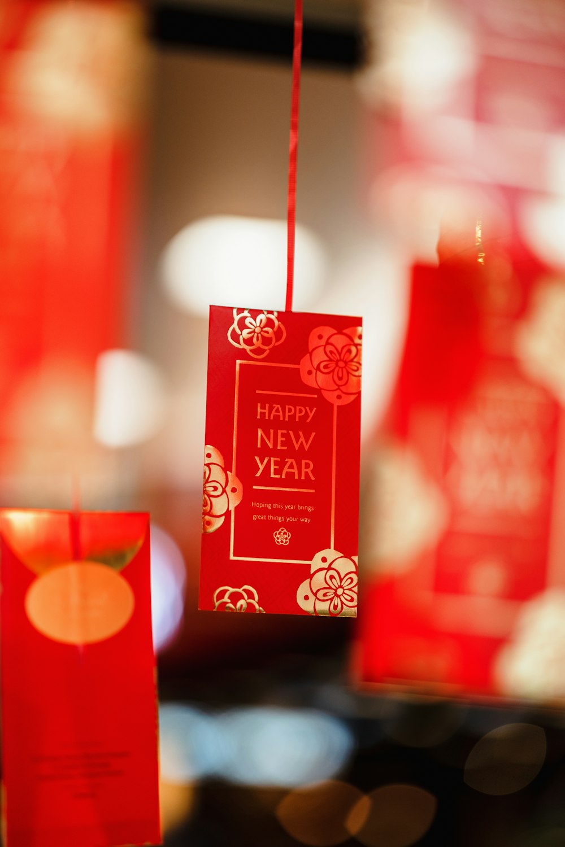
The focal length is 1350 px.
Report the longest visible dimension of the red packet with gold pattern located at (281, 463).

16.3 cm

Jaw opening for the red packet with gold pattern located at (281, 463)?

8.4 cm

